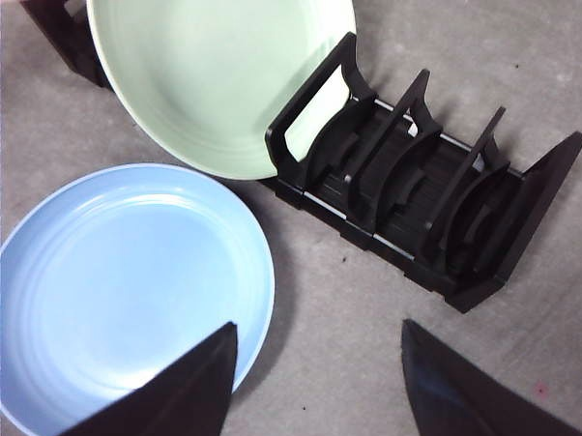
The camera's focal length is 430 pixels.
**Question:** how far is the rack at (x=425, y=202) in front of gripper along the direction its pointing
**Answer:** Approximately 8.6 inches.

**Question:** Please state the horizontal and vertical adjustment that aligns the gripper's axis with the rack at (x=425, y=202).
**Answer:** Aligning the claw with the rack at (x=425, y=202) in the end effector's frame takes 3.3 inches to the right and 1.2 inches down.

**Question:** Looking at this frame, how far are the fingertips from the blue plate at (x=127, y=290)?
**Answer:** Looks like 9.4 inches.

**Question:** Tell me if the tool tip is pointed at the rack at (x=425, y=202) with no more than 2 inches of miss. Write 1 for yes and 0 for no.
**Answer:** 0

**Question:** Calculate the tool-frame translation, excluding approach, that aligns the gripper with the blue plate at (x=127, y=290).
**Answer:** Shift 5.4 inches to the left and 3.3 inches down.

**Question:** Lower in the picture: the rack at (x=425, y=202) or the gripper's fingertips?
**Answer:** The gripper's fingertips are lower in the picture.

